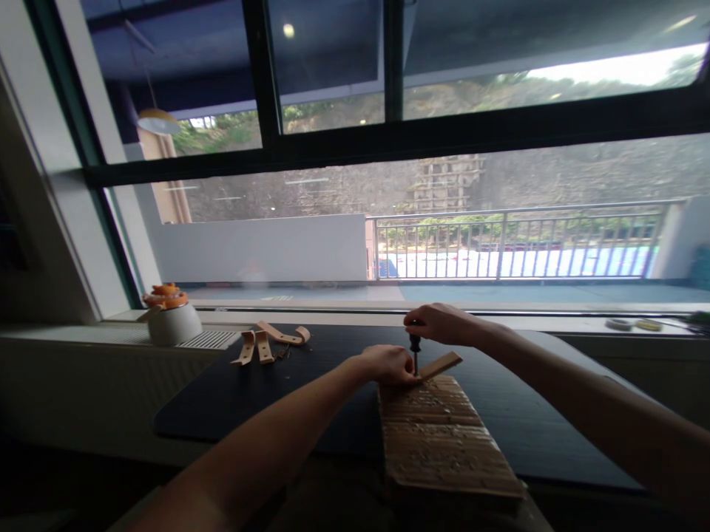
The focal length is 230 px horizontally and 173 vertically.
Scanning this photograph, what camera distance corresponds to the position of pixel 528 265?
329.2 centimetres

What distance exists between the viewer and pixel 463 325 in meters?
0.29

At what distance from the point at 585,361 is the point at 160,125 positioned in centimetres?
294.6

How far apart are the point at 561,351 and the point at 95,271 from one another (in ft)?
4.56

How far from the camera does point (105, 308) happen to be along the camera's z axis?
75.5 centimetres

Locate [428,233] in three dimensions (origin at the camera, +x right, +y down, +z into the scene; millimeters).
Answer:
(958, -571, 3182)

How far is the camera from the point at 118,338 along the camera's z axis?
0.63m

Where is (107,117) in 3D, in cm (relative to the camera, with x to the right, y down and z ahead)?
(-89.4, -71.2, 73.3)

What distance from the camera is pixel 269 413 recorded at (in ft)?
0.74

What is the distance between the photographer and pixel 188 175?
0.69 meters

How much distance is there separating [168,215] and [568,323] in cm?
457.1

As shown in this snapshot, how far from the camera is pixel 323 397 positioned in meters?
0.25

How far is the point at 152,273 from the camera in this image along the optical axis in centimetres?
93.0

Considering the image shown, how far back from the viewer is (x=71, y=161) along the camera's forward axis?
643mm

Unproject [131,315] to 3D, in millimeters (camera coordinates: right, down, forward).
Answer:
(-889, 259, 831)
